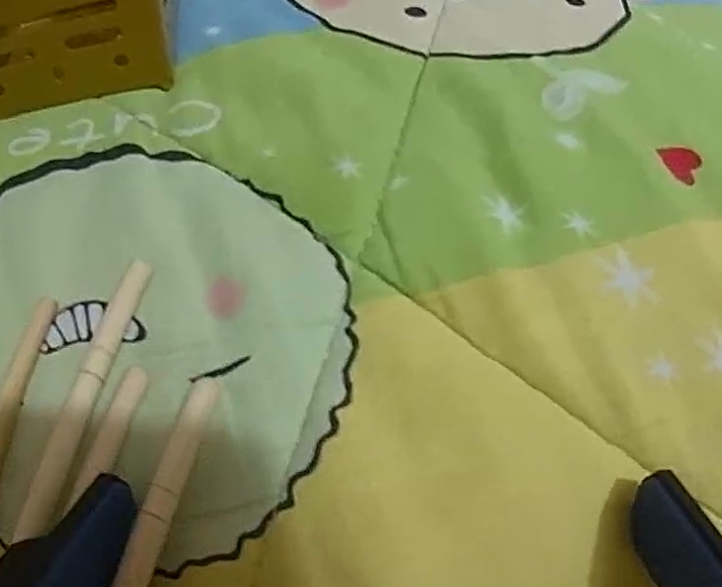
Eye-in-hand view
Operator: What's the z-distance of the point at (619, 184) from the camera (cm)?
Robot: 15.0 cm.
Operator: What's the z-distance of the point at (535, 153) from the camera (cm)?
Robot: 15.8 cm.
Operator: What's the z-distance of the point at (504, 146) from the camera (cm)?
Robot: 16.0 cm.
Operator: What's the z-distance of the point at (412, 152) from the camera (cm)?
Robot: 16.0 cm.
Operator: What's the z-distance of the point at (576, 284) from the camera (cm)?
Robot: 13.4 cm.
